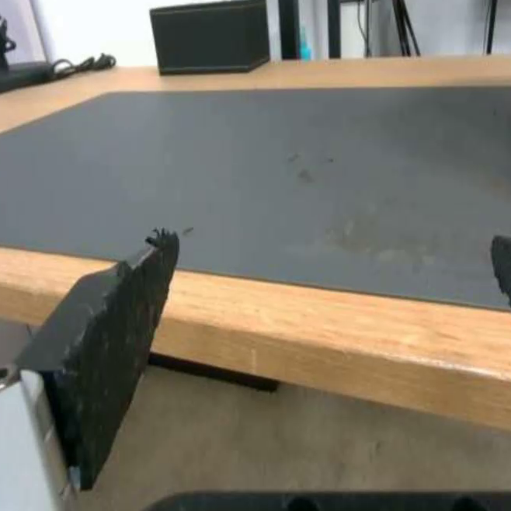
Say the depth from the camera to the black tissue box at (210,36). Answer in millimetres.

717 millimetres

